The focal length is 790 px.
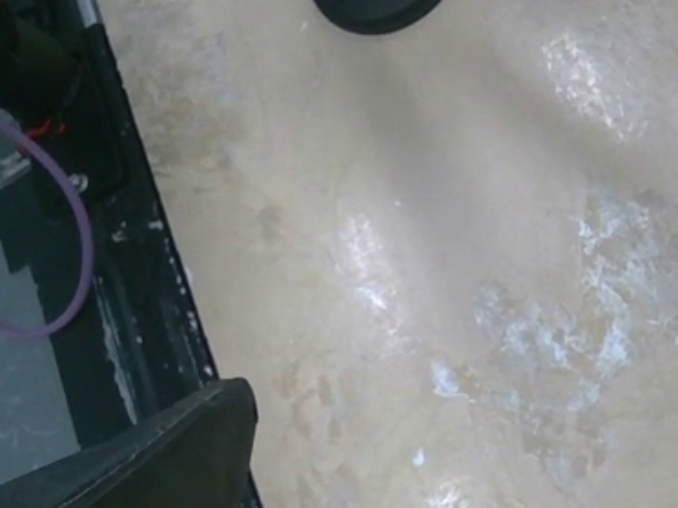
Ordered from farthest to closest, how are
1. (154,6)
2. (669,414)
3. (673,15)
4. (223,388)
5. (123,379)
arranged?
(154,6) > (123,379) > (673,15) > (669,414) > (223,388)

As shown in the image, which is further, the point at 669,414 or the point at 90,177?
the point at 90,177

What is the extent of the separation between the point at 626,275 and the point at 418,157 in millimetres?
149

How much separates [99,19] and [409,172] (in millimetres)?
284

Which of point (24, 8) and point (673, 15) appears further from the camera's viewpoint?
point (24, 8)

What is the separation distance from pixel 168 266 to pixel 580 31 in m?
0.31

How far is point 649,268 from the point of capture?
42.1cm

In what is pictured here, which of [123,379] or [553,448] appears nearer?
[553,448]

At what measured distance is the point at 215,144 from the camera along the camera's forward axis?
566mm

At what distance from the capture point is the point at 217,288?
545 millimetres

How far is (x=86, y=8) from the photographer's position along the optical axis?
63.6 centimetres

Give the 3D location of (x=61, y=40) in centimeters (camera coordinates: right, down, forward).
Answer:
(-19.6, -15.2, 61.7)

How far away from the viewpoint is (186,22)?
1.955 ft

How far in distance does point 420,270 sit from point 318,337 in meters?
0.08

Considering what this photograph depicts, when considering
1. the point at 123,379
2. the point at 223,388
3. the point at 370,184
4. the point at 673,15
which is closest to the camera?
the point at 223,388

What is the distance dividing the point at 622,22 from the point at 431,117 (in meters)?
0.13

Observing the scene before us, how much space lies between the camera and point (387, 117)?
1.678 ft

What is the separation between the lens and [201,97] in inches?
22.78

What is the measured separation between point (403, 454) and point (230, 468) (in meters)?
0.34

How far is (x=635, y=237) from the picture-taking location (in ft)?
1.40

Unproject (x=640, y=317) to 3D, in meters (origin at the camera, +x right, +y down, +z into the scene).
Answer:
(0.167, 0.035, 0.419)

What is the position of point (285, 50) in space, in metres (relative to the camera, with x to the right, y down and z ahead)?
(-0.034, -0.137, 0.555)

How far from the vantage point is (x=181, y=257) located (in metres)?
0.56
